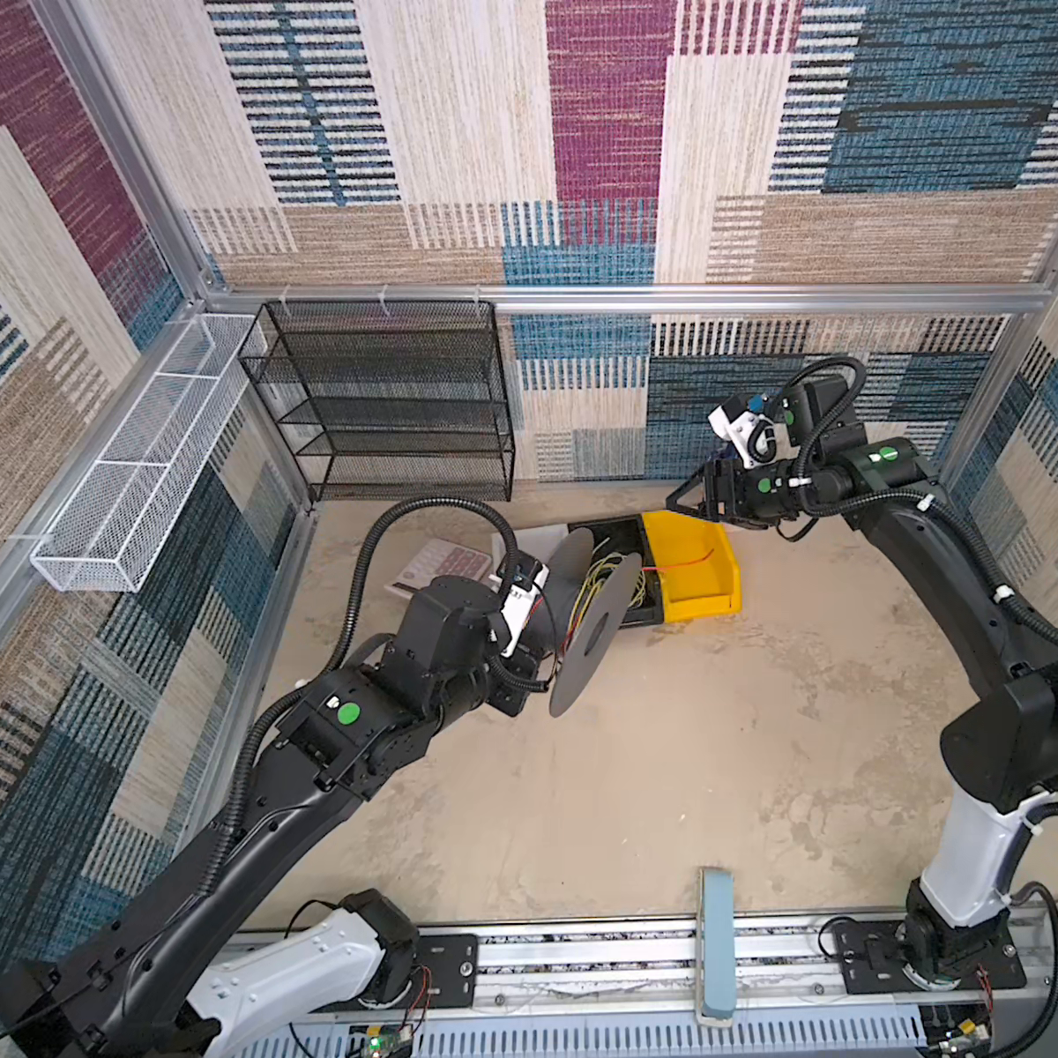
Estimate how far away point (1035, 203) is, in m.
0.910
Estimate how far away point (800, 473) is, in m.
0.630
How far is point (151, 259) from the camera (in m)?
0.871
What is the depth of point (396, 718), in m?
0.459
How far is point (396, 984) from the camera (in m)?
0.666
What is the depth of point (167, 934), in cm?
39.2
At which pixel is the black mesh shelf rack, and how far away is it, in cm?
(383, 392), 112.2 cm
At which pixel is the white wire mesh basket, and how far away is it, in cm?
(109, 532), 71.5 cm
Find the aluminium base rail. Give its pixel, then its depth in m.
(563, 972), 0.756 m
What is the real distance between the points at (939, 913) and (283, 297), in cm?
108.5
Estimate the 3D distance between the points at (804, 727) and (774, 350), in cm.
59.5
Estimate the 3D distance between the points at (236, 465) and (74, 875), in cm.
58.9
